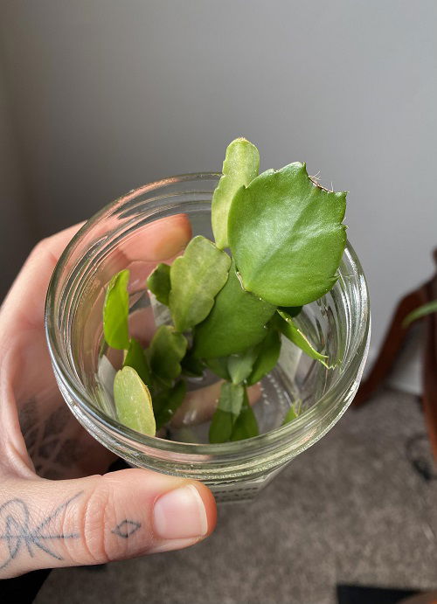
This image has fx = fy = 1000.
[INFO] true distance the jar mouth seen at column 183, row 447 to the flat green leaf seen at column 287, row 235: 5.7 centimeters
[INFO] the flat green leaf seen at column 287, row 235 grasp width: 2.8 centimeters
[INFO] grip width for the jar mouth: 8.0 centimeters
